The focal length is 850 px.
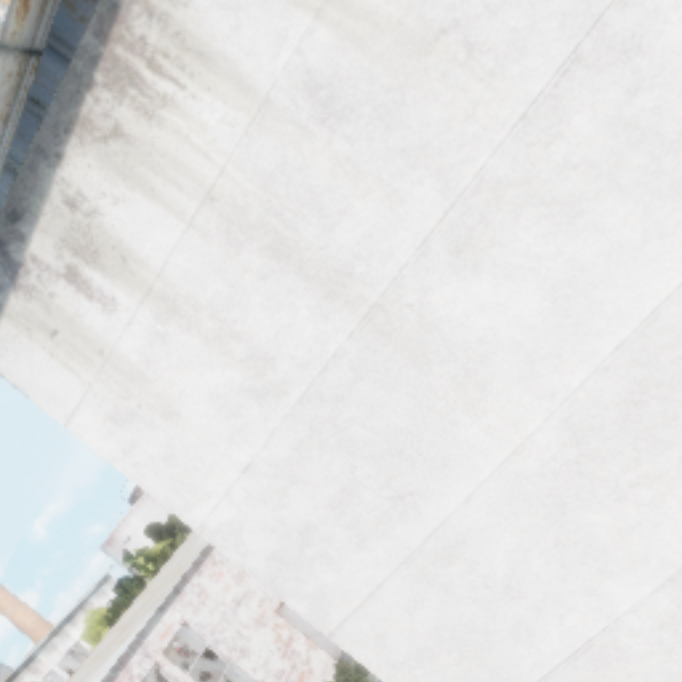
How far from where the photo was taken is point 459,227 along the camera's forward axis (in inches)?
232

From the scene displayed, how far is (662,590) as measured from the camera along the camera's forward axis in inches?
241

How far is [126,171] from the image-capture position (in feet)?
20.3

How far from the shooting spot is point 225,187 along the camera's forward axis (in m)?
6.09

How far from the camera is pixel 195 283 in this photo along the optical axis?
6267 mm

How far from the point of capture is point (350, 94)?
5.83 meters

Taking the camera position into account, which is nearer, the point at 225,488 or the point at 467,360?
the point at 467,360

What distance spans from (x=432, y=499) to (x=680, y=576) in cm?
167

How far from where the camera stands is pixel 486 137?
18.9 feet

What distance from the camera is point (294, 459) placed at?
6.41 meters

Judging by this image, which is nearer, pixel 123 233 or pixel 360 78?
pixel 360 78

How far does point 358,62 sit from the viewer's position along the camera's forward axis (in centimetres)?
579

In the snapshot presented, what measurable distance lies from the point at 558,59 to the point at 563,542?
305 cm

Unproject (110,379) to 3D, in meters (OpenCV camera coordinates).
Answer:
(-1.83, 0.30, 6.55)

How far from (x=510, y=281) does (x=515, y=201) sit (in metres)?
0.48

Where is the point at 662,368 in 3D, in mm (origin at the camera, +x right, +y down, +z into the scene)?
(1921, 235, 5845)

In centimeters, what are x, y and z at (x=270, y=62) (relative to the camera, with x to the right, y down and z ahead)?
(-52, -174, 587)

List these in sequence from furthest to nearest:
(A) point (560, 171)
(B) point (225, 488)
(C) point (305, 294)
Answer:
(B) point (225, 488) > (C) point (305, 294) > (A) point (560, 171)

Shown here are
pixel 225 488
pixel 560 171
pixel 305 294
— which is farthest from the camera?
pixel 225 488

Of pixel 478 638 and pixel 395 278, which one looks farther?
pixel 478 638

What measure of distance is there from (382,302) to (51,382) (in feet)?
8.86

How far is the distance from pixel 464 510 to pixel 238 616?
17.6m

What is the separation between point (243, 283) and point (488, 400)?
6.13 ft
